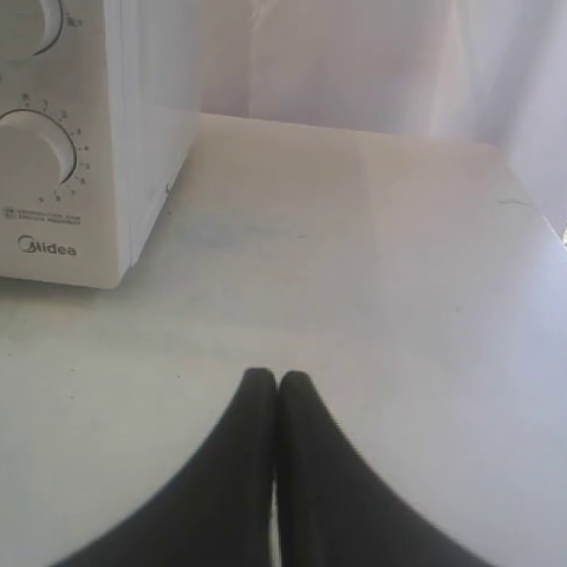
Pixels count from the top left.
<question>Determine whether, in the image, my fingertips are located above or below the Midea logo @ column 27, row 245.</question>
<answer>below</answer>
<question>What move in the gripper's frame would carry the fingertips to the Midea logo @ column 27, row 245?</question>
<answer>left: 15.1 centimetres / down: 4.7 centimetres / forward: 24.2 centimetres</answer>
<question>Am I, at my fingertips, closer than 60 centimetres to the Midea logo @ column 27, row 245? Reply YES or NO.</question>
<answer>YES</answer>
